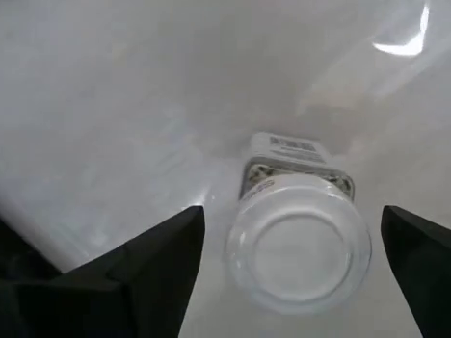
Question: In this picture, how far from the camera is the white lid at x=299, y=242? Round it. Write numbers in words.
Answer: Nine centimetres.

